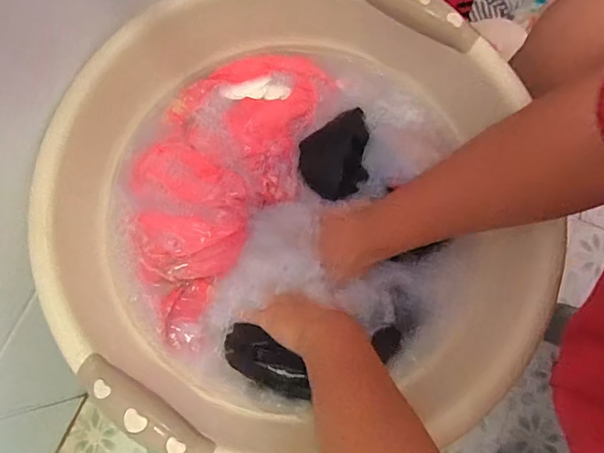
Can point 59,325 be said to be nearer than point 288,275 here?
Yes

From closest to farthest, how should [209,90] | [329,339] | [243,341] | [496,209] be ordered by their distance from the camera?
1. [496,209]
2. [329,339]
3. [243,341]
4. [209,90]

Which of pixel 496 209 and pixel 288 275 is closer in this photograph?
pixel 496 209

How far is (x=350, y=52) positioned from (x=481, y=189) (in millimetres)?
217

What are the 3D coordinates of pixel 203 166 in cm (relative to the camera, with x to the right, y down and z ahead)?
(-9.7, -5.9, 45.9)

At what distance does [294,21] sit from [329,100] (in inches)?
3.28

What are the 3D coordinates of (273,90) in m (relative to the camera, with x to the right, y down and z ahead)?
(-0.030, -0.140, 0.483)

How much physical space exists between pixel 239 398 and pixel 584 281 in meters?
0.632

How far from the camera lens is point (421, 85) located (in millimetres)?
474

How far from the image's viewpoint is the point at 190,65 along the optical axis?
1.570 feet

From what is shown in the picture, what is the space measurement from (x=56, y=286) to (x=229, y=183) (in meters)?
0.181

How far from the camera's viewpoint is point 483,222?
0.367 meters

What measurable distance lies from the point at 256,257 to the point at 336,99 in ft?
0.590

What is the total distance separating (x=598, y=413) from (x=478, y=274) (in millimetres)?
176

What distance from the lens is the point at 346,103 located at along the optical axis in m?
0.486

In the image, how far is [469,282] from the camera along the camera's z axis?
42.7 centimetres

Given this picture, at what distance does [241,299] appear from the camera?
45.6 cm

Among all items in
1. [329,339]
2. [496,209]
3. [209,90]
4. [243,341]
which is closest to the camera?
[496,209]

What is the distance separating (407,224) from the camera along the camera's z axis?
413 millimetres

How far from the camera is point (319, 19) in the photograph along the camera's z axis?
0.455 meters

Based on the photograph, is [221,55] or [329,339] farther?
[221,55]

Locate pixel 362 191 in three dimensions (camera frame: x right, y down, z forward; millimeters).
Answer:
(59, -35, 471)

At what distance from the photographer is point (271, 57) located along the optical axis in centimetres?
48.3
